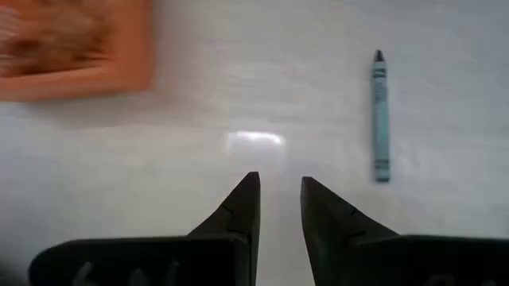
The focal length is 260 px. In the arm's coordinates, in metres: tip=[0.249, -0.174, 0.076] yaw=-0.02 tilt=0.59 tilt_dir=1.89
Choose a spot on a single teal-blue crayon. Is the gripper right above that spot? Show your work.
Single teal-blue crayon: at (381, 115)
Where the gripper would land: (293, 190)
Gap right in the picture ≈ 0.064 m
Gap up in the picture ≈ 0.054 m
Picture right, in the arm's axes = (cos(yaw), sin(yaw)) = (cos(-0.02), sin(-0.02)) = (1.000, -0.020)
Picture up, in the arm's axes = (-sin(yaw), cos(yaw)) = (0.020, 1.000)
Move = gap right * picture right + gap up * picture up = 0.064 * (1.000, -0.020) + 0.054 * (0.020, 1.000) = (0.065, 0.053) m
New position = tip + move = (0.249, -0.174) + (0.065, 0.053) = (0.314, -0.121) m
Length of the move = sqrt(0.065^2 + 0.053^2) = 0.084 m
Lined up (within 0.02 m)? 0.084 >= 0.02, so no
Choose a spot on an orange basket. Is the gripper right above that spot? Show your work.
Orange basket: at (71, 48)
Where the gripper would land: (293, 190)
Gap right in the picture ≈ -0.187 m
Gap up in the picture ≈ 0.121 m
Picture right, in the arm's axes = (cos(yaw), sin(yaw)) = (cos(-0.02), sin(-0.02)) = (1.000, -0.020)
Picture up, in the arm's axes = (-sin(yaw), cos(yaw)) = (0.020, 1.000)
Move = gap right * picture right + gap up * picture up = -0.187 * (1.000, -0.020) + 0.121 * (0.020, 1.000) = (-0.185, 0.125) m
New position = tip + move = (0.249, -0.174) + (-0.185, 0.125) = (0.064, -0.049) m
Length of the move = sqrt((-0.185)^2 + 0.125^2) = 0.223 m
Lined up (within 0.02 m)? 0.223 >= 0.02, so no
